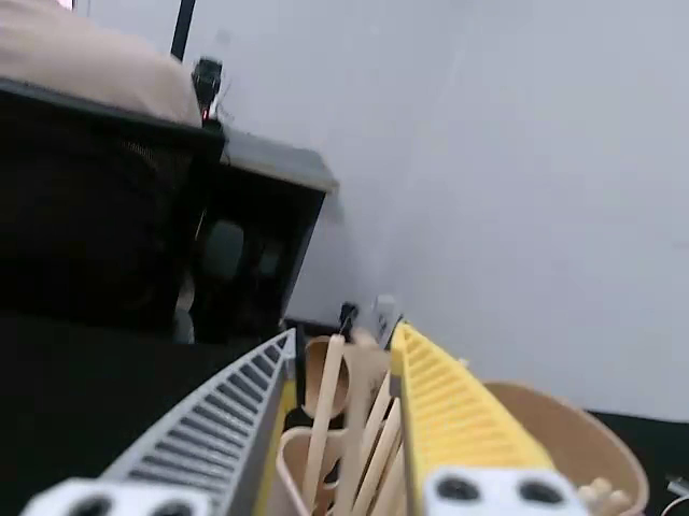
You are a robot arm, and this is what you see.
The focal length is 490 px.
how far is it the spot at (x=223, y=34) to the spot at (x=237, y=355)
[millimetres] roughly 1164 mm
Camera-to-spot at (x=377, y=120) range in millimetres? roughly 1466 mm
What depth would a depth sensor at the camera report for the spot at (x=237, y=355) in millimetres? roughly 468 mm
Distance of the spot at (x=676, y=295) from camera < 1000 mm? yes
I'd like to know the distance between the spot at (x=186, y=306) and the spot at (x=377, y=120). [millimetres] roughly 905 mm
